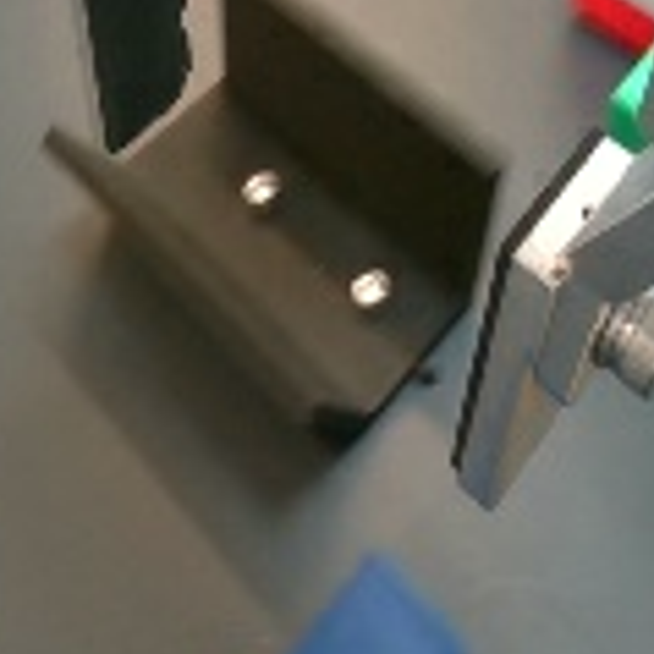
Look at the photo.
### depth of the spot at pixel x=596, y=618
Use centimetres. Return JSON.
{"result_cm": 24.7}

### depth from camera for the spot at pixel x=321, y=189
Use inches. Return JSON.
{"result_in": 12.3}

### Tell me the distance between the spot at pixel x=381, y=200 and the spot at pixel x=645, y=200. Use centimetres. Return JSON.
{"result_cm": 20.3}

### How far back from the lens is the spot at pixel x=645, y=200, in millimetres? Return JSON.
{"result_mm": 101}

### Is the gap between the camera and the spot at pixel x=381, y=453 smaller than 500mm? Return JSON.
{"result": true}

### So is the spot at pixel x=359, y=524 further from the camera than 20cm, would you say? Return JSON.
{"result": true}

